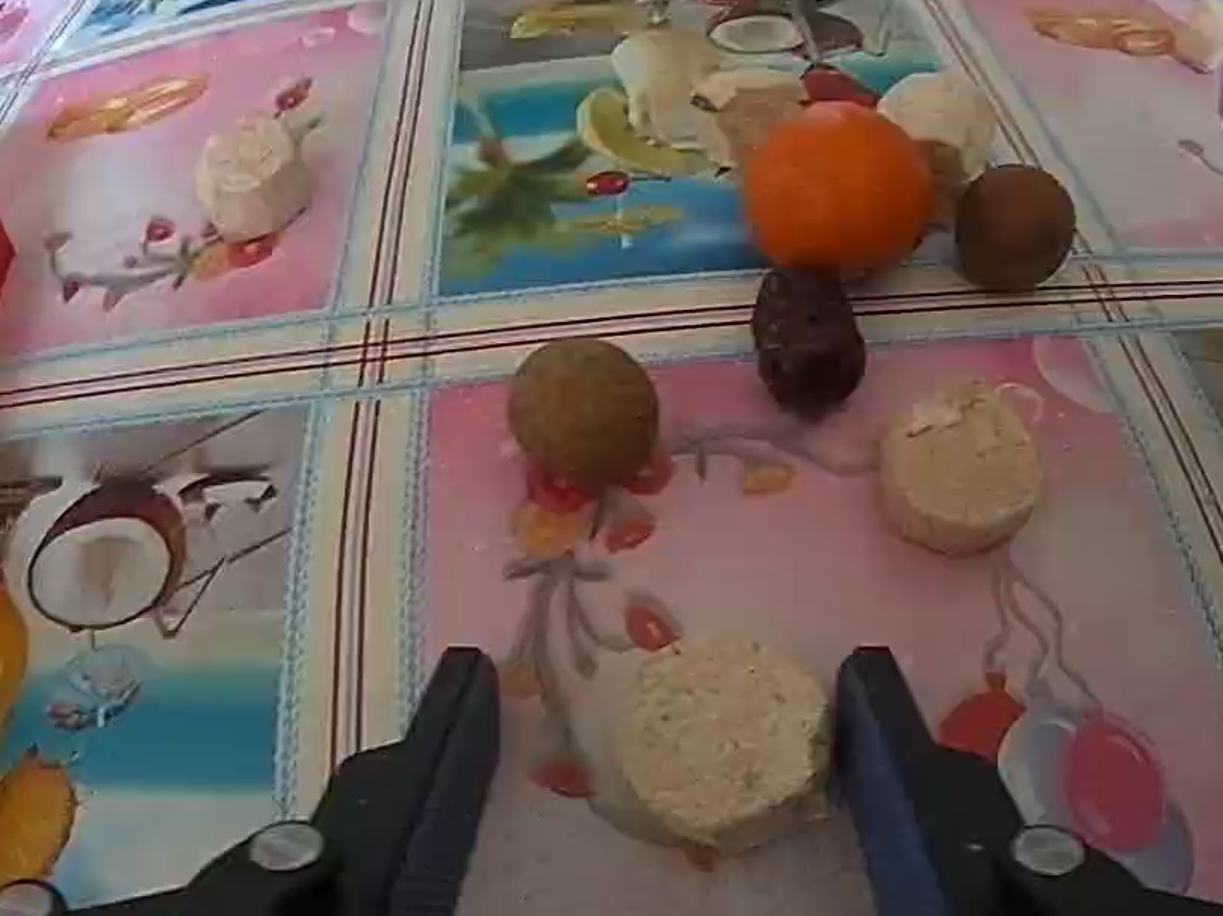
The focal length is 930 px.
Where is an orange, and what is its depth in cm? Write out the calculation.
Position in the image: (835, 192)
Edges: (743, 171), (932, 206)
Apparent size = sqrt((932 - 743)^2 + (206 - 171)^2) = 192 px
True size ≈ 3.4 cm
Distance = focal length * true size / apparent size = 930 * 3.4 / 192 = 16.5 cm
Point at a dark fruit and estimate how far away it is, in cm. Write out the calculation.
Position in the image: (809, 349)
Edges: (797, 269), (820, 414)
Apparent size = sqrt((820 - 797)^2 + (414 - 269)^2) = 147 px
True size ≈ 2.5 cm
Distance = focal length * true size / apparent size = 930 * 2.5 / 147 = 15.8 cm
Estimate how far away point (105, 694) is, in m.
0.12
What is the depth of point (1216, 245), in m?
0.19
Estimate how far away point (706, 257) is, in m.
0.18
